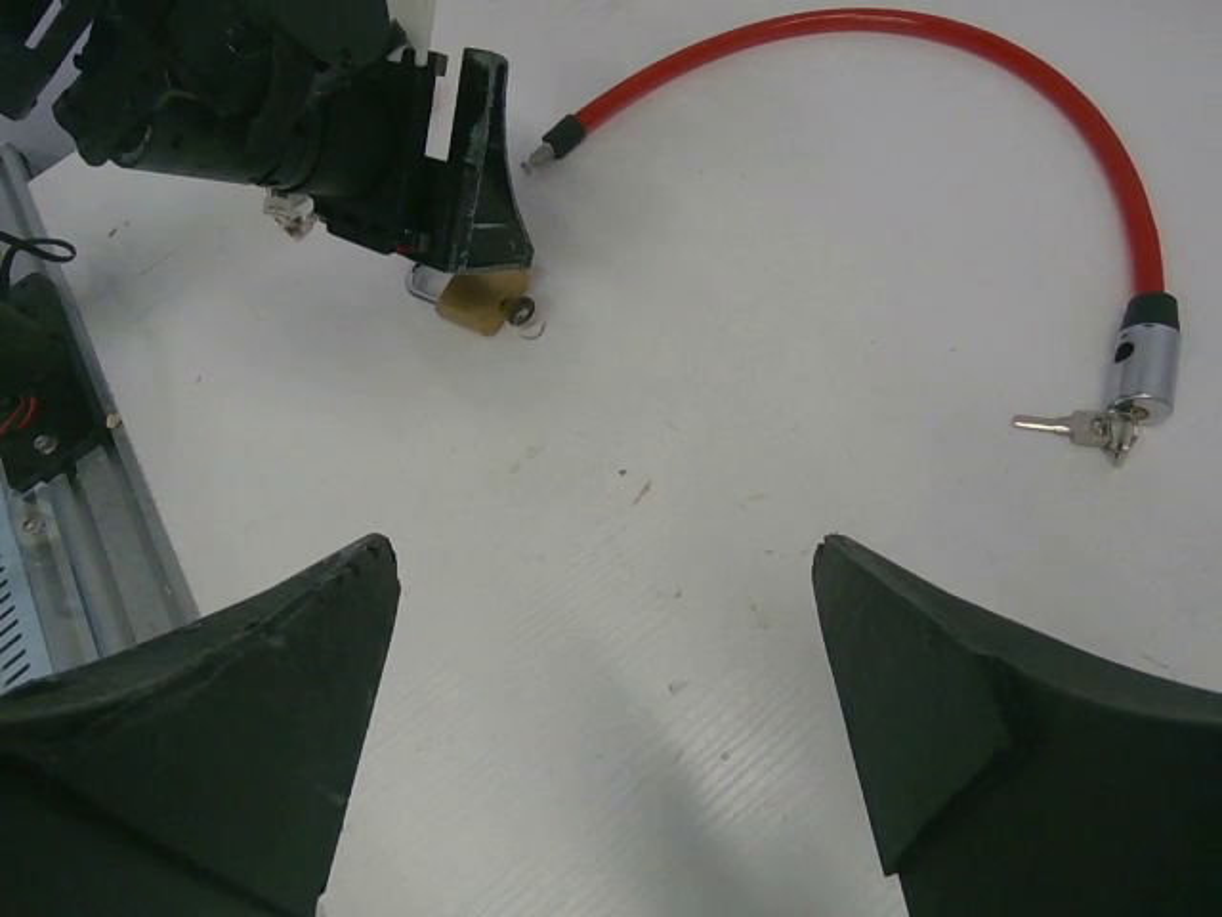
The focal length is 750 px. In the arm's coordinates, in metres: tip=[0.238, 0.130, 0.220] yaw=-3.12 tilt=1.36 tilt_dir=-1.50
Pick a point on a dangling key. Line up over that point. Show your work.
Dangling key: pixel (1110, 430)
Spot straight below the gripper: (716, 708)
Offset right in the image ≈ 0.186 m
Offset up in the image ≈ 0.112 m
Image right, in the arm's axes = (cos(yaw), sin(yaw)) = (cos(-3.12), sin(-3.12)) = (-1.000, -0.022)
Image up, in the arm's axes = (-sin(yaw), cos(yaw)) = (0.022, -1.000)
Move = offset right × image right + offset up × image up = 0.186 × (-1.000, -0.022) + 0.112 × (0.022, -1.000) = (-0.184, -0.116) m
New position = tip + move = (0.238, 0.130) + (-0.184, -0.116) = (0.054, 0.014) m
Length of the move = √((-0.184)² + (-0.116)²) = 0.218 m
Lined up already (within 0.02 m)? 0.218 ≥ 0.02, so no
